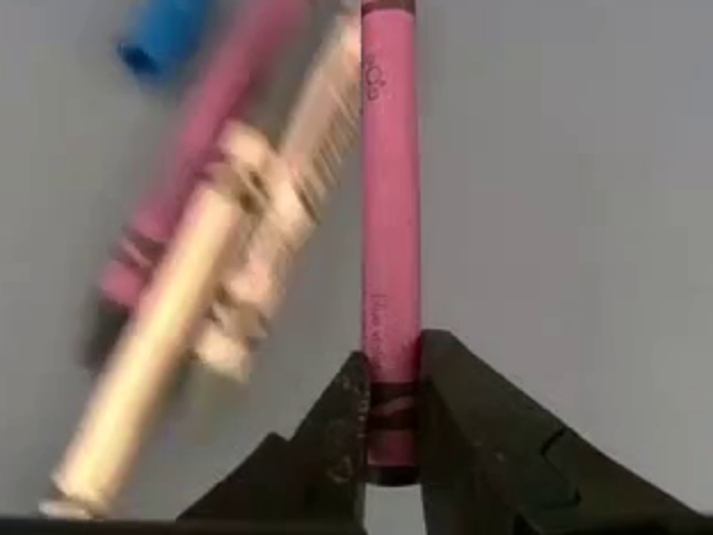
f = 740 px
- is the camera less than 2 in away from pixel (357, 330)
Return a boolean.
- false
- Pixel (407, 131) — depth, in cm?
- 11 cm
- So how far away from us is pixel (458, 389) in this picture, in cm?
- 9 cm
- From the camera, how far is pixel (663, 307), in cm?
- 15 cm
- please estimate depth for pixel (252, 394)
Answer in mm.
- 130 mm
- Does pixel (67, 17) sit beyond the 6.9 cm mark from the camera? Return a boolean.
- true
